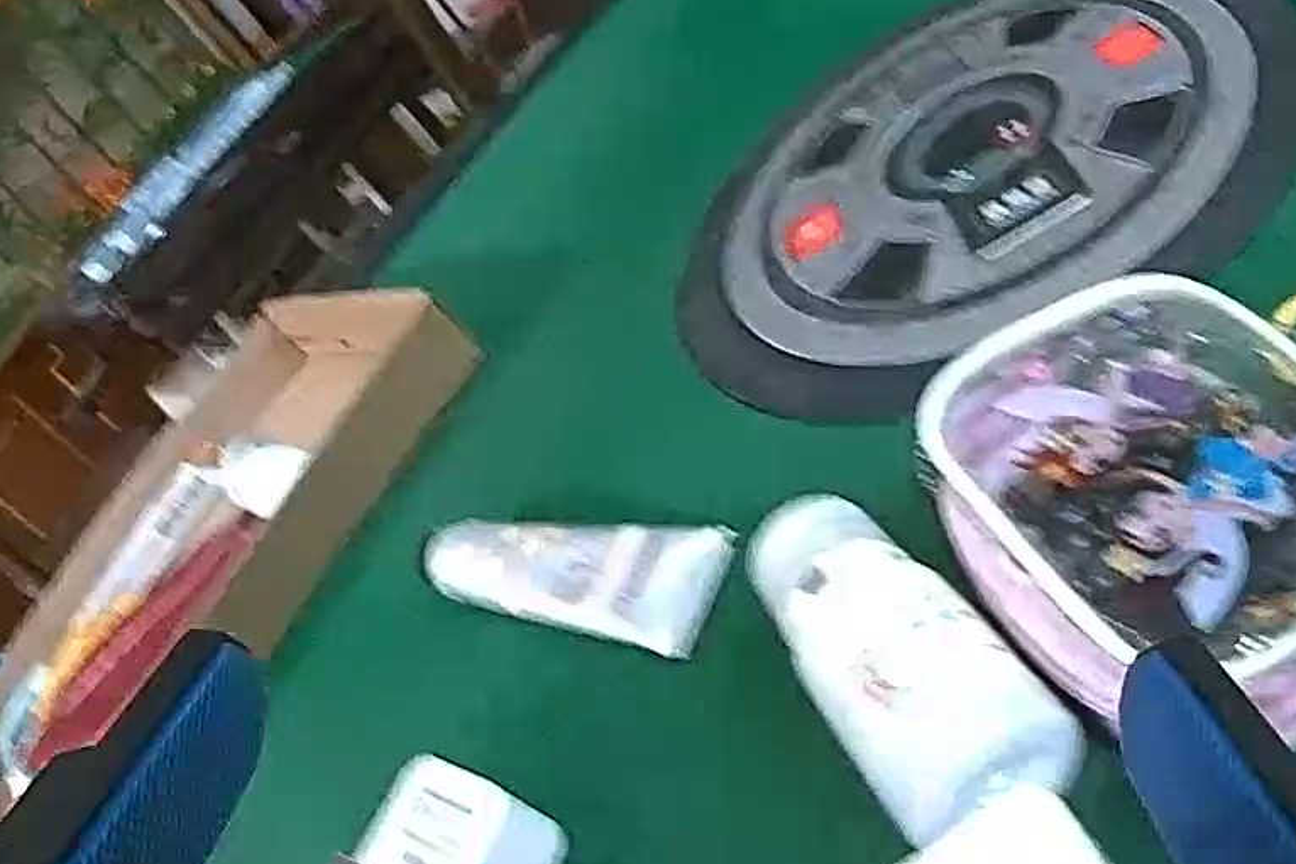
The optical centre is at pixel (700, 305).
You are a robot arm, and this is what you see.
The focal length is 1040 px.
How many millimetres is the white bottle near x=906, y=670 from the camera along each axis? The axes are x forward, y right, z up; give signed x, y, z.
(169, 37, -56)

